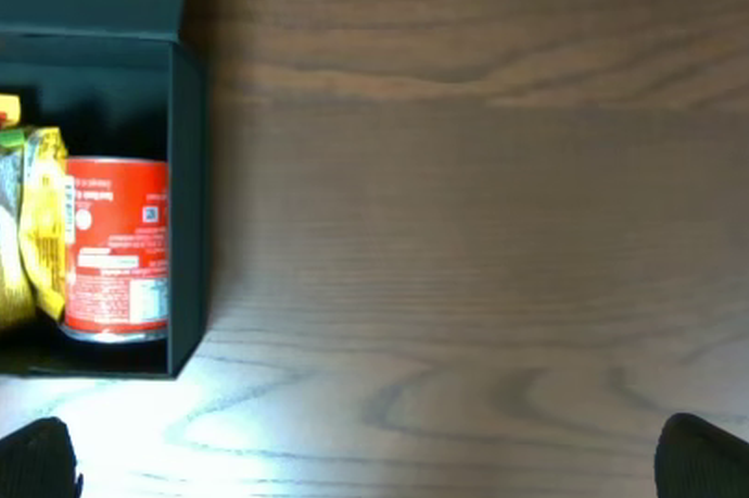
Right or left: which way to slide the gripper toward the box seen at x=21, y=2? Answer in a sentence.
To bring the tool in line with the box seen at x=21, y=2, nudge it left.
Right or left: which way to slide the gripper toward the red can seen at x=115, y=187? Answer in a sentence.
To bring the tool in line with the red can seen at x=115, y=187, nudge it left.
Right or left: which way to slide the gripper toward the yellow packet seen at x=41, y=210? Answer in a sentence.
To bring the tool in line with the yellow packet seen at x=41, y=210, nudge it left.
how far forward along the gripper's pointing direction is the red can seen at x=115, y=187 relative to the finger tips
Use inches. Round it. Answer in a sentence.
Moving straight along its axis, the tool tip reaches the level of the red can seen at x=115, y=187 after 9 inches.
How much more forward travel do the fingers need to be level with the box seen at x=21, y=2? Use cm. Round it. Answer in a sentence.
The forward distance from the fingertips along the approach axis to the box seen at x=21, y=2 is 25 centimeters.
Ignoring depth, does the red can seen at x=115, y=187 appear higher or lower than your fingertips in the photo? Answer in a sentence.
In the photo, the red can seen at x=115, y=187 appears higher than the fingertips.
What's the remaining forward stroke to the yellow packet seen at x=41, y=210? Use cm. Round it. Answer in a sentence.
Measured along the approach axis, the fingertips are short of the yellow packet seen at x=41, y=210 by 25 centimeters.
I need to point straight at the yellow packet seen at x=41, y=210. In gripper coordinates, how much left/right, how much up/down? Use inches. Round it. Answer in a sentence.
The sideways and vertical offset from the gripper's axis to the yellow packet seen at x=41, y=210 is 7 inches left and 2 inches down.
